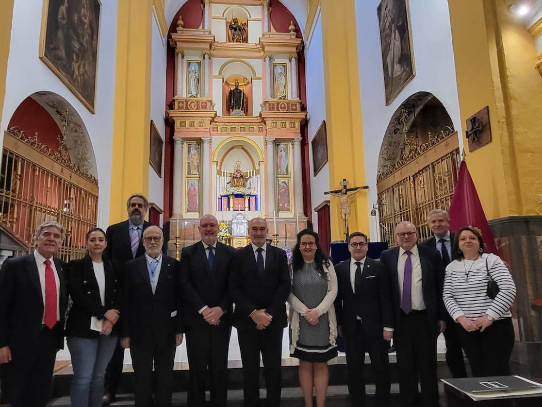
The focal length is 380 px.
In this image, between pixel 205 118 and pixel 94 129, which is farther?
pixel 205 118

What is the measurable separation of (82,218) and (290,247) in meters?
5.92

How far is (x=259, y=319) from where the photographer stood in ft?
8.25

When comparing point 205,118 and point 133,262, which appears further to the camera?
point 205,118

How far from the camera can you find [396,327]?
2679mm

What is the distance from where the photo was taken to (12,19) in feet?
14.2

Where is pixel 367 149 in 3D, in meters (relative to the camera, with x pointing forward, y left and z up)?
(8.20, -2.04, 1.15)

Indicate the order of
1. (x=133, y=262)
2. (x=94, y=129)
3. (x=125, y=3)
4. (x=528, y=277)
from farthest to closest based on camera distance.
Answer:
1. (x=125, y=3)
2. (x=94, y=129)
3. (x=528, y=277)
4. (x=133, y=262)

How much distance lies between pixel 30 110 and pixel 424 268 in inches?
262

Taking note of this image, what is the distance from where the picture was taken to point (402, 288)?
2.70m

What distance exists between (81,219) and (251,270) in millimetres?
4844

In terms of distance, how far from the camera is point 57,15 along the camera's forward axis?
18.2 ft

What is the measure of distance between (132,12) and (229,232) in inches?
226

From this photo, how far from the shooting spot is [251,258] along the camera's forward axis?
269 centimetres

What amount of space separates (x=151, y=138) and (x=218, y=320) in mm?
7633

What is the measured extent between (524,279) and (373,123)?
16.6 ft

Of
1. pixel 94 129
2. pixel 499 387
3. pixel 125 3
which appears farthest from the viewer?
pixel 125 3

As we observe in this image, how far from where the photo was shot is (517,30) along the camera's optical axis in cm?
398

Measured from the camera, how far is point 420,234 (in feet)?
21.1

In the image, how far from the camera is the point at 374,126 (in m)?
7.94

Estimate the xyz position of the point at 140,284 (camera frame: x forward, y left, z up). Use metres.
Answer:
(2.51, 0.85, -0.53)

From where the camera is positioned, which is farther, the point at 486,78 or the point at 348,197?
the point at 348,197

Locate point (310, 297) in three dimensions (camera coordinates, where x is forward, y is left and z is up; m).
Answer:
(2.63, -0.27, -0.65)
